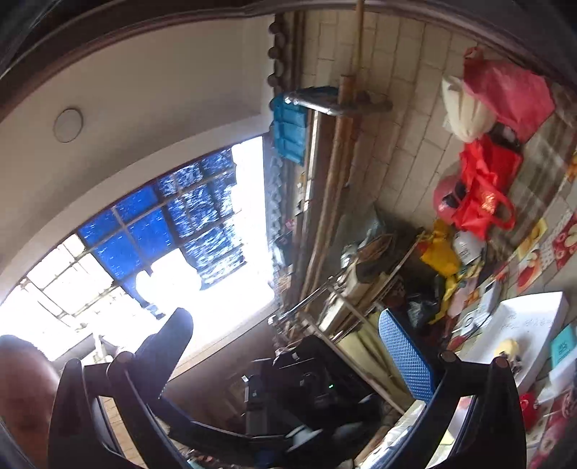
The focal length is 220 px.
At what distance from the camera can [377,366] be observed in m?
1.501

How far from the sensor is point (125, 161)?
58.88 inches

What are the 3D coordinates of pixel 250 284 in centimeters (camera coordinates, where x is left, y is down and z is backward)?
(73.7, 83.9, -459.7)

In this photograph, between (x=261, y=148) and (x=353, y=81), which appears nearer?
(x=353, y=81)

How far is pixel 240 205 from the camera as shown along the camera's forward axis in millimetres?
3844

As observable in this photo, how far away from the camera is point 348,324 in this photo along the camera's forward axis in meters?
1.554

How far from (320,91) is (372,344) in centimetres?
173.1

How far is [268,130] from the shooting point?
89.91 inches

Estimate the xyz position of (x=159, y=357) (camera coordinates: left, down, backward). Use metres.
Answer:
(0.052, 0.047, -0.072)

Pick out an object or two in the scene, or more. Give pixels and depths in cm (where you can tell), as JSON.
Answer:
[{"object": "tiled wall", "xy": [403, 119], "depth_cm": 95.2}, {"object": "teal box", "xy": [562, 346]}, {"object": "yellow bag", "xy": [437, 252], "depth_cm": 93.4}, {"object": "white tray", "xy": [530, 320]}, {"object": "bright skylight", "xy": [173, 231], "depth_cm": 325.9}]

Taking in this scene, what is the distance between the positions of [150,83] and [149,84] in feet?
0.042

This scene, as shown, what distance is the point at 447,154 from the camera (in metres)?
0.856

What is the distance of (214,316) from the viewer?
4.069m

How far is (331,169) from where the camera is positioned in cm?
105.3

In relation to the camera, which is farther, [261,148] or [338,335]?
[261,148]

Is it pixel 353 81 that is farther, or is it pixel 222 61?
pixel 222 61

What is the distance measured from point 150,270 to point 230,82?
3.123 meters

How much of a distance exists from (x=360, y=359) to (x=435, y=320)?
84.0cm
